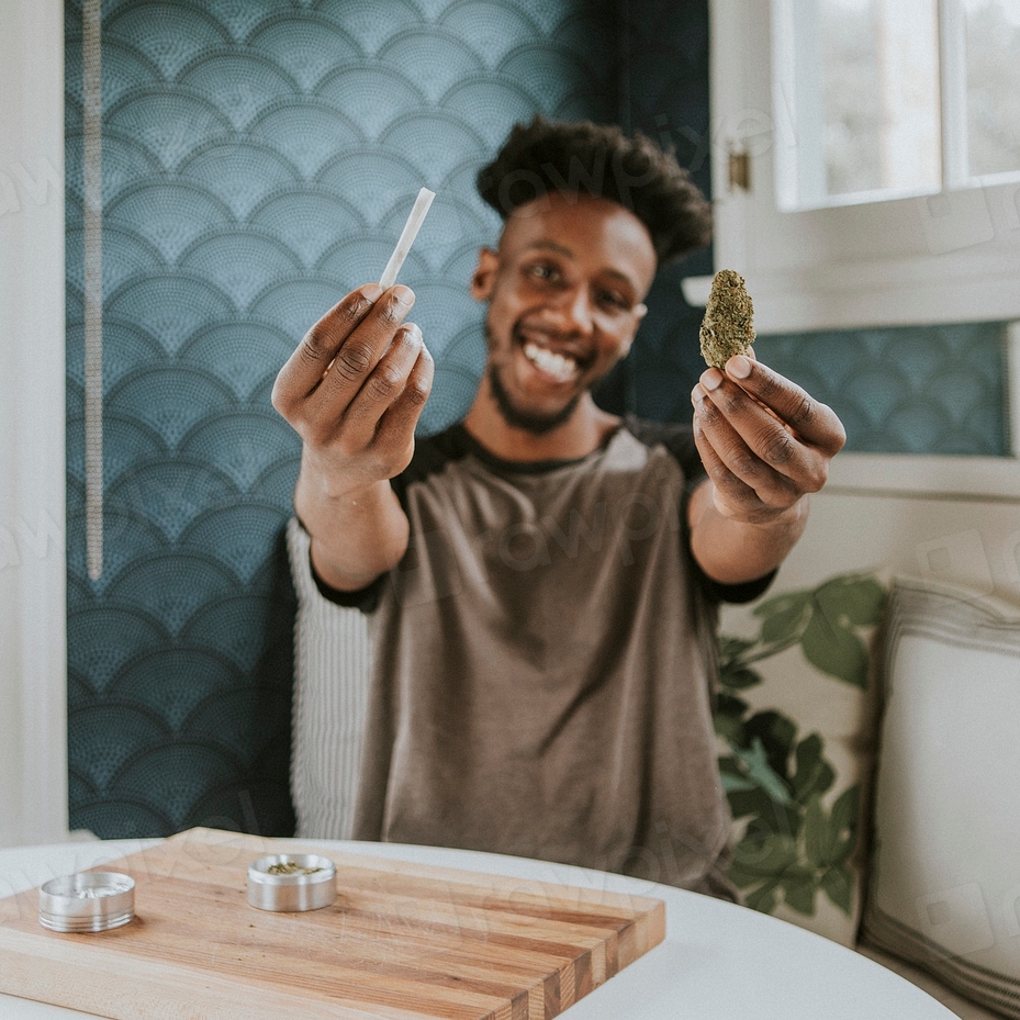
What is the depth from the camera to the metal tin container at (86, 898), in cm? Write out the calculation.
Edge pixels: (38, 902), (134, 902)
Real span across the line of sight ≈ 7.6 cm
Span in pixels = 134 − 38 = 96 px
Focal length ≈ 1250 px
Depth = focal length × real span ÷ span in pixels = 1250 × 7.6 ÷ 96 = 99.0 cm
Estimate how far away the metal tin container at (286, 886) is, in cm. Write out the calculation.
Edge pixels: (246, 882), (336, 882)
Real span across the line of sight ≈ 7.4 cm
Span in pixels = 336 − 246 = 90 px
Depth = focal length × real span ÷ span in pixels = 1250 × 7.4 ÷ 90 = 102.8 cm
